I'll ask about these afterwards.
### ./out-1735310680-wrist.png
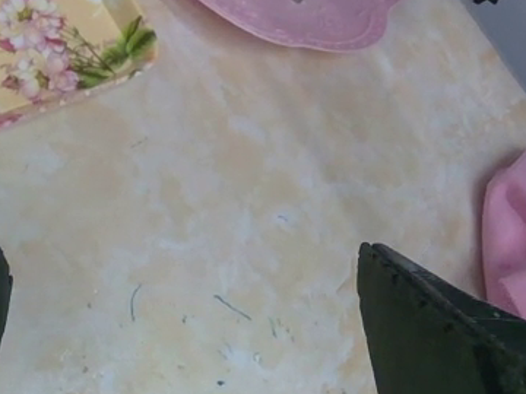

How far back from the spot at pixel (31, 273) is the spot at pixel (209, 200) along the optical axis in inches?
~2.8 inches

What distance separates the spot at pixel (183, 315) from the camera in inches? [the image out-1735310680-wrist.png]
~12.3 inches

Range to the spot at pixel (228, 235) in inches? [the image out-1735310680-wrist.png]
~13.5 inches

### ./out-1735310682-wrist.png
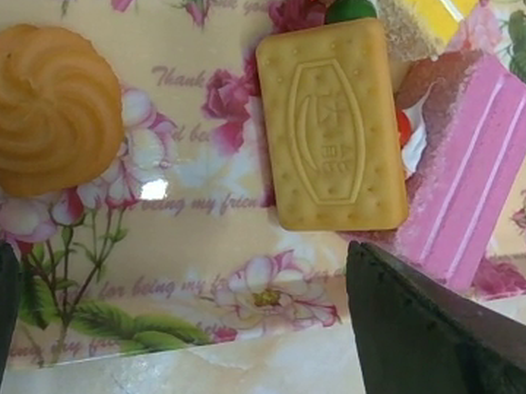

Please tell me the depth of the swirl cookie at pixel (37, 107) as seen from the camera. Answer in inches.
~5.5 inches

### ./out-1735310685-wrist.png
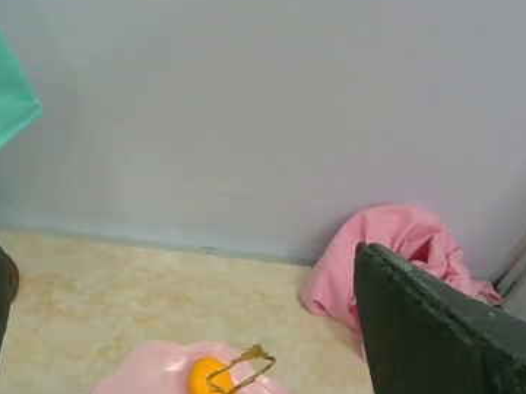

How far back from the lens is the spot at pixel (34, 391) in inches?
~24.9 inches

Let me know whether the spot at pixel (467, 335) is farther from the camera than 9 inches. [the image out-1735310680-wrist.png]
no

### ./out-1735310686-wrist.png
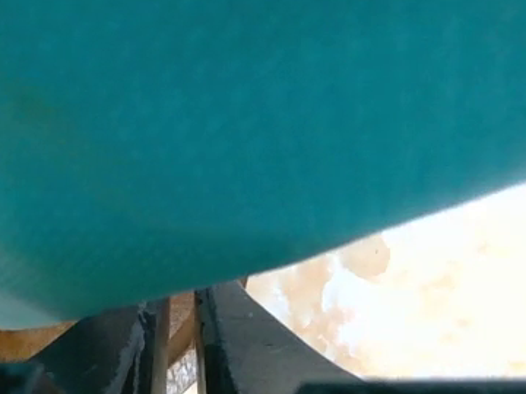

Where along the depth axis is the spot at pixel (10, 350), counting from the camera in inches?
~6.9 inches

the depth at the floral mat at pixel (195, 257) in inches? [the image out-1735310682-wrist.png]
~7.0 inches

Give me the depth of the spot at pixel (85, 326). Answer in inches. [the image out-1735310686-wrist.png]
~3.7 inches

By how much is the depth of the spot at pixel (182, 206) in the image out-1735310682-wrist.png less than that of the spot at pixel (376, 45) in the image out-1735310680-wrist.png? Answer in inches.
12.0 inches

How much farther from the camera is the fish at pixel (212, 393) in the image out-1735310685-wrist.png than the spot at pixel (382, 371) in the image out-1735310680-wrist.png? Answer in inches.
12.1 inches

